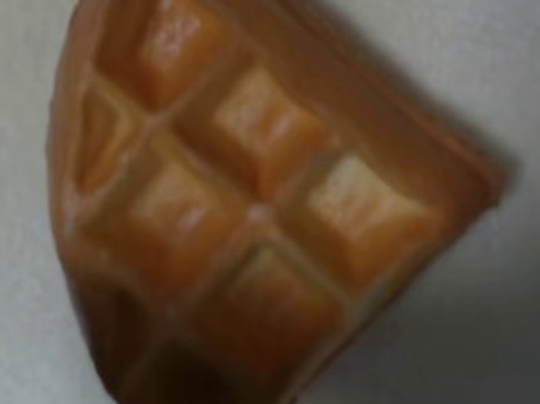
Q: Suppose you drive the end effector forward by 4.8 centimetres. Would you still come up short of the waffle at column 251, row 190? (Y/N)
A: N
Q: wrist cam says up or down from the gripper's centerline for the waffle at column 251, row 190?
A: up
